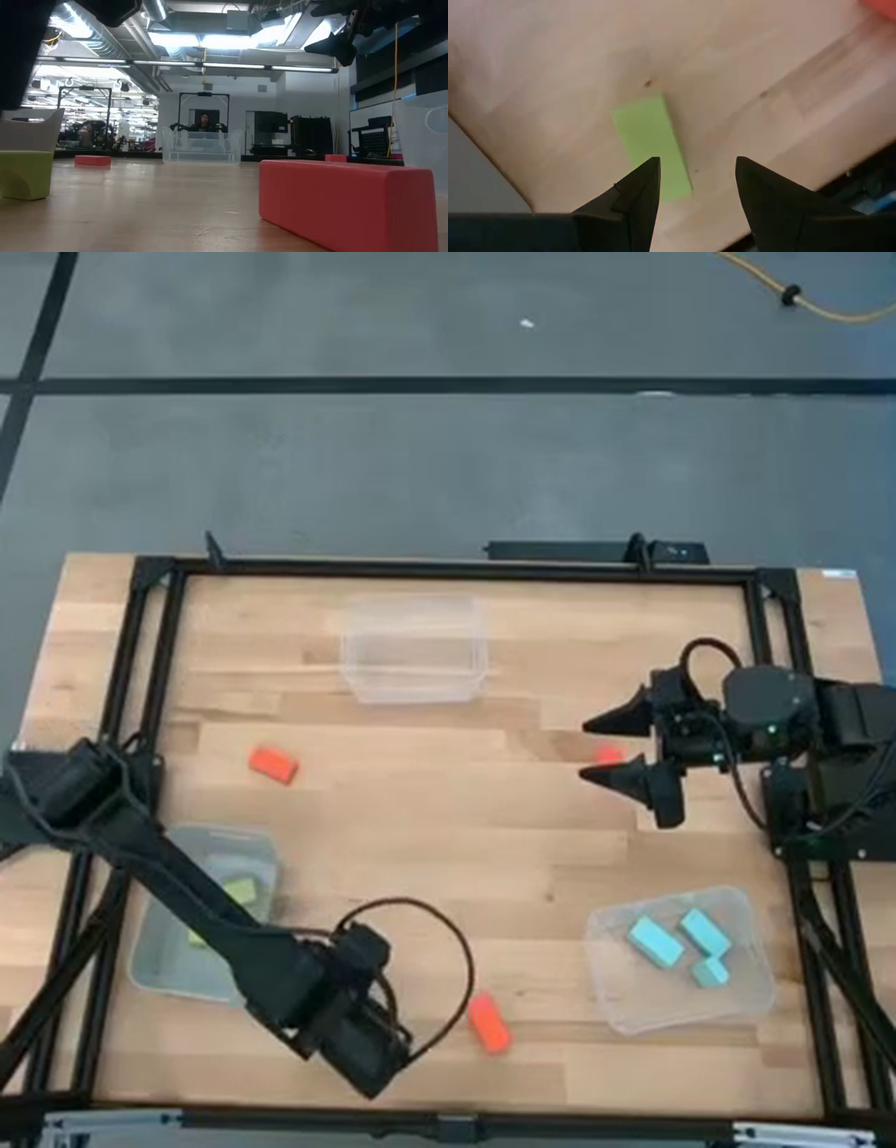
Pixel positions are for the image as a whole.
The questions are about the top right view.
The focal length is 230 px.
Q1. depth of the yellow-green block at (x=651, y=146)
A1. 14.2 cm

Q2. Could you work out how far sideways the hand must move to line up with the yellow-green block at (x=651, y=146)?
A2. Left: 2.5 cm

